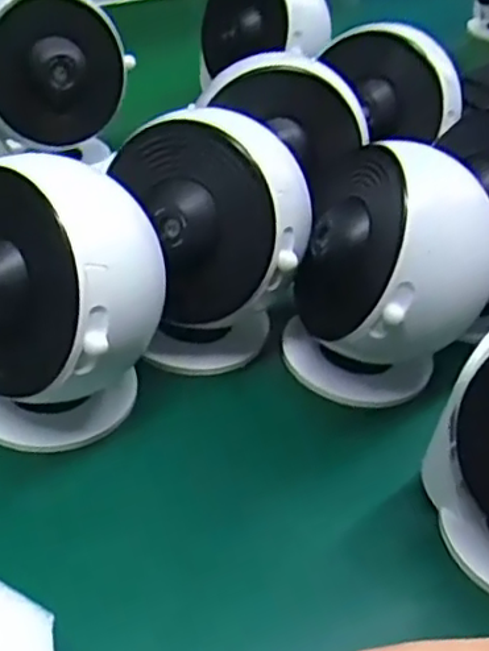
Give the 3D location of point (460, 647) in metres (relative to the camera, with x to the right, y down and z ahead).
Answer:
(0.044, 0.066, 0.149)

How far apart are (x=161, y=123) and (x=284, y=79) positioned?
0.107 m

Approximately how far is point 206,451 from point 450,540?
123 mm

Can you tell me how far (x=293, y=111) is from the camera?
44.4 cm

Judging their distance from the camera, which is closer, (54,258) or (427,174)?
(54,258)

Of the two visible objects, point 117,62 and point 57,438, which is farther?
point 117,62

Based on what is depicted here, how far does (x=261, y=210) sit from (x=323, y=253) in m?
0.039

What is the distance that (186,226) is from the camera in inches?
14.30

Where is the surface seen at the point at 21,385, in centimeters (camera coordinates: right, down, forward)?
(-9.5, 2.6, 31.9)

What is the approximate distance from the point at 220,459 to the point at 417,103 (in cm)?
27.2

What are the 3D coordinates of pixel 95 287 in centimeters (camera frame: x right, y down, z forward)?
(-5.9, -1.5, 30.0)

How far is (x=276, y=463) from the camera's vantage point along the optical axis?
1.212 feet

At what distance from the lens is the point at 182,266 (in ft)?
1.232

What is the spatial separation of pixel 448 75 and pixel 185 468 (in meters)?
0.304

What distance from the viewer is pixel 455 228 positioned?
0.378m

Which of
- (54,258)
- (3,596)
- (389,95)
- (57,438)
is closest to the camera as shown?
(3,596)

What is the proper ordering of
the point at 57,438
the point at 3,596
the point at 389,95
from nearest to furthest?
the point at 3,596, the point at 57,438, the point at 389,95

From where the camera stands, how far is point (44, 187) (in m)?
0.303

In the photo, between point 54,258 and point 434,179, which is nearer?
point 54,258

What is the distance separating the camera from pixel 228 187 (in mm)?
361

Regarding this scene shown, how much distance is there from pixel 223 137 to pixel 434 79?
196 millimetres

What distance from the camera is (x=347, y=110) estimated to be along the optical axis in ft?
1.418

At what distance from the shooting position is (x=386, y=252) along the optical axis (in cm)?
33.9
